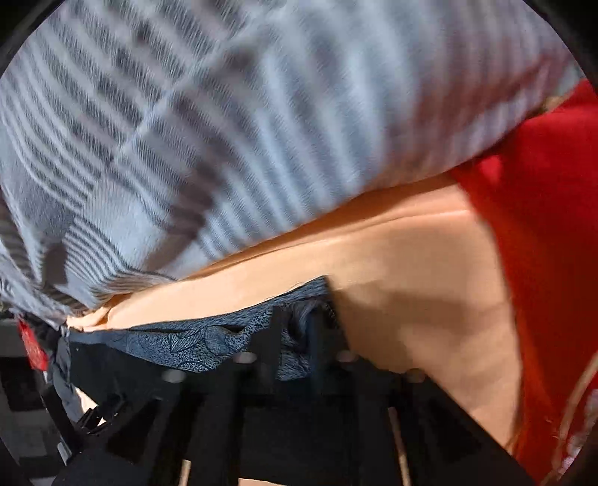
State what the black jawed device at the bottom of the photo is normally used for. It is used for grasping and moving objects.
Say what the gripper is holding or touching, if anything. It seems to be touching or pinching the dark patterned fabric.
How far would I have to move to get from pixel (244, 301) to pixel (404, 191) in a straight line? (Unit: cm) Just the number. 15.8
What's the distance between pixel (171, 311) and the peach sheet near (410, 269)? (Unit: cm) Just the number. 25.0
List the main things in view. striped grey-blue fabric, peach fabric, red fabric, dark patterned fabric, black gripper
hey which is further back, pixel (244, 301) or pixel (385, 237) pixel (244, 301)
